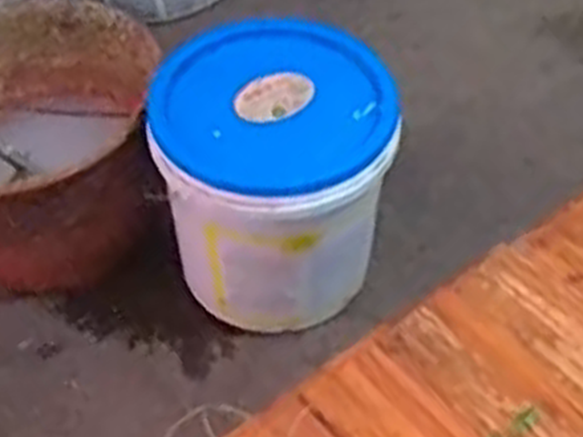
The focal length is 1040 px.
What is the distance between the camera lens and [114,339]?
120.9 centimetres

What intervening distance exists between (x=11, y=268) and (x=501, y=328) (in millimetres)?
830

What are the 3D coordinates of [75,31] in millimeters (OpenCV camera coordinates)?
(-273, -236, 1291)

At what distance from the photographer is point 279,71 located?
1.078 meters

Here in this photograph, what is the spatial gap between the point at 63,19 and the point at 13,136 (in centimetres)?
16.0

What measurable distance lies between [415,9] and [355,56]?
0.525m

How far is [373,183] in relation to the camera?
103.7cm

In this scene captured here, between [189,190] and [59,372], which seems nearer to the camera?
[189,190]

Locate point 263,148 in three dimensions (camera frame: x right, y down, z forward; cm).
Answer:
(-2.8, -7.1, 104.3)

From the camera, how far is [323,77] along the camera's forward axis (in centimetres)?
106.5

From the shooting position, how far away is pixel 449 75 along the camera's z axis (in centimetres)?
144.5

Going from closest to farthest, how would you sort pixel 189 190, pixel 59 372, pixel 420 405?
1. pixel 420 405
2. pixel 189 190
3. pixel 59 372

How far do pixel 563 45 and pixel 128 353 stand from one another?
29.07 inches

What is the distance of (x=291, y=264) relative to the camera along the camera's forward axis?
1.094 meters

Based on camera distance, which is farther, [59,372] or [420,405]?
[59,372]

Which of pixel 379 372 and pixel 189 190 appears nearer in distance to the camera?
pixel 379 372

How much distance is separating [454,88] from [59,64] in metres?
0.536

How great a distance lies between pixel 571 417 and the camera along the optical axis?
0.496m

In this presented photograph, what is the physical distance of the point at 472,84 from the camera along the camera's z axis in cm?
143.4

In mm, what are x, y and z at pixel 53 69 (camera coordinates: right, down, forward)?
(-310, -194, 1339)

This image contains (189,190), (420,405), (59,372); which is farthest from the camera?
(59,372)

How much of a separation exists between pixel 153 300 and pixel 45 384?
15.3cm

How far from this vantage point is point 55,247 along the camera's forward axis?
3.980 feet
